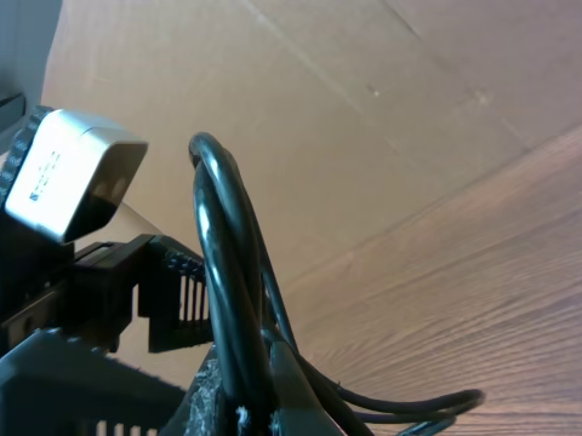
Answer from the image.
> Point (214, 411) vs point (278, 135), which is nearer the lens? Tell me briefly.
Point (214, 411) is nearer.
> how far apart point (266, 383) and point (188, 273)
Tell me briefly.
Approximately 152 millimetres.
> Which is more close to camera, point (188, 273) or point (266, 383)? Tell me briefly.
The closer one is point (266, 383).
